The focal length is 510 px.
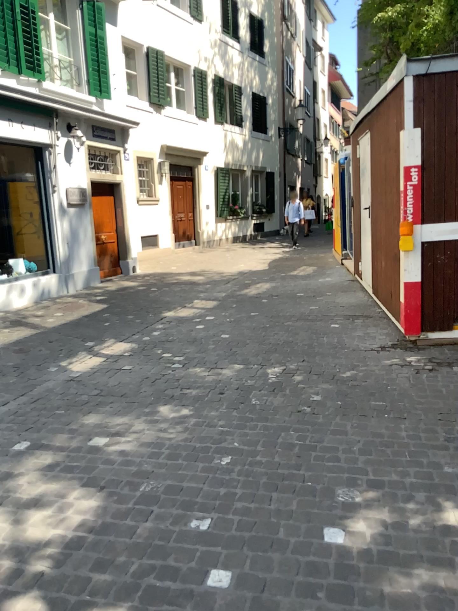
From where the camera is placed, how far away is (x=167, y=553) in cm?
208

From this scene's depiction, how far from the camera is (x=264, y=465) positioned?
8.89 feet

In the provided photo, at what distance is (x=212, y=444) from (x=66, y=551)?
106 cm

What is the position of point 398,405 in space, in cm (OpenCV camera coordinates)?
(111, 67, 333)

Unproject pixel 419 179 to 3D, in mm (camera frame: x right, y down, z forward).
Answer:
(1631, -1070, 4359)

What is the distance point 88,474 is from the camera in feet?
8.97

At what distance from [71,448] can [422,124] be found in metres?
3.72

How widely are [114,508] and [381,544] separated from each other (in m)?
1.22

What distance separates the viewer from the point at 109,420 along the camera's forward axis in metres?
3.44

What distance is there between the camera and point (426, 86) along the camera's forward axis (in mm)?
4250

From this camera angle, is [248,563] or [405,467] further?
[405,467]

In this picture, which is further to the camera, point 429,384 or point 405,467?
point 429,384

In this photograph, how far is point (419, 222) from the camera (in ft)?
14.6

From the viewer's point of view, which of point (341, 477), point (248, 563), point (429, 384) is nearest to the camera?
point (248, 563)

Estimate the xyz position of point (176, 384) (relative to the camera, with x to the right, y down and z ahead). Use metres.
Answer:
(-0.43, 0.64, 4.06)

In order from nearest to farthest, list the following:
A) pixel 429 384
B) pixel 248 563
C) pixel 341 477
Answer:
pixel 248 563
pixel 341 477
pixel 429 384

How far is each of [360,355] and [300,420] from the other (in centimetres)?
142

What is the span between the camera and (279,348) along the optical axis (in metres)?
4.84

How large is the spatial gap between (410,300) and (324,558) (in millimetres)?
3104

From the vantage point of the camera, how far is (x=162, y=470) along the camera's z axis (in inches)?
107

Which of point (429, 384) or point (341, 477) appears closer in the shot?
point (341, 477)

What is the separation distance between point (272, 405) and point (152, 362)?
152cm

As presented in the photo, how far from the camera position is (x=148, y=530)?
7.34 ft
